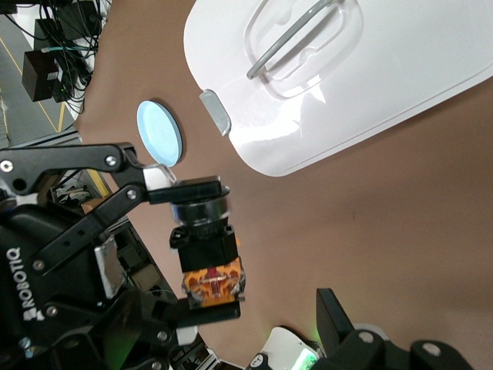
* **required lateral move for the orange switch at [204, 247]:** left
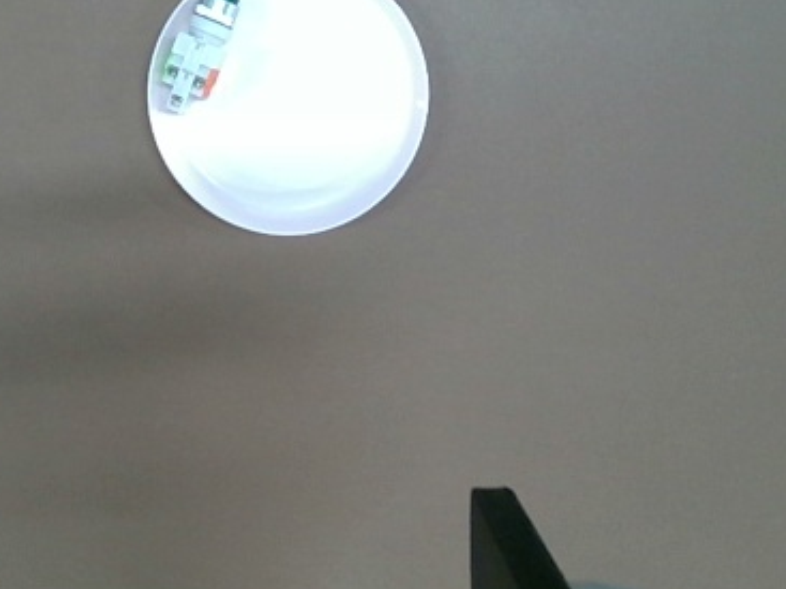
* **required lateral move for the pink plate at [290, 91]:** right
